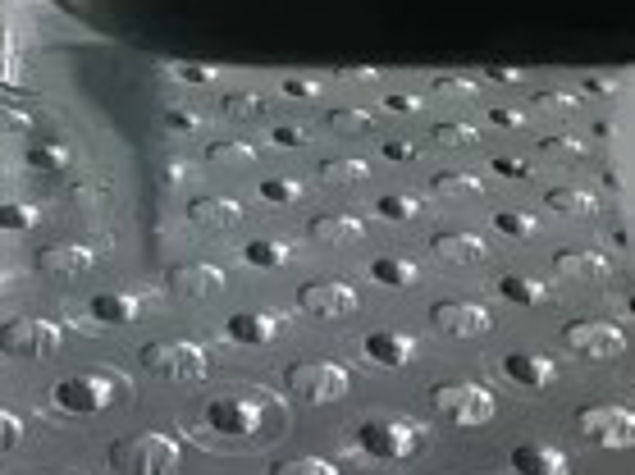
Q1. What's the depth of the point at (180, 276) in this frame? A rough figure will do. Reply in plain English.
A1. 21 centimeters or so.

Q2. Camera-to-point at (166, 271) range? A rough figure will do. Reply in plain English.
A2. About 21 centimeters from the camera.

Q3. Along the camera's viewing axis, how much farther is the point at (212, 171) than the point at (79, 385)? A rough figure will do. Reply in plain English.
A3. Roughly 5 centimeters.

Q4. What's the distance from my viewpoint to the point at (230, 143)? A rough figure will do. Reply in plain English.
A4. The camera is 25 centimeters from the point at (230, 143).

